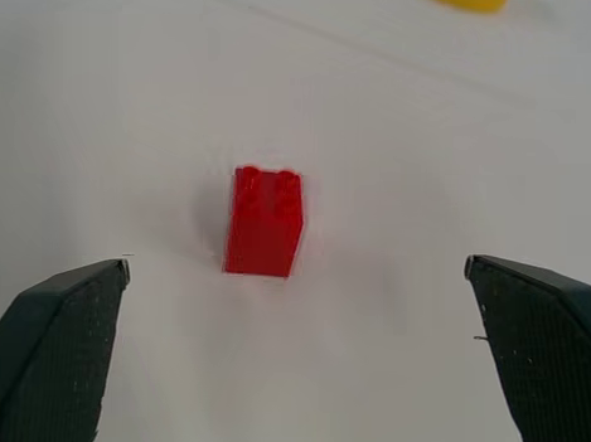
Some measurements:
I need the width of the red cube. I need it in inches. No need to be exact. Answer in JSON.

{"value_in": 1}

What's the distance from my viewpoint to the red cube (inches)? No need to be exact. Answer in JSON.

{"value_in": 8}

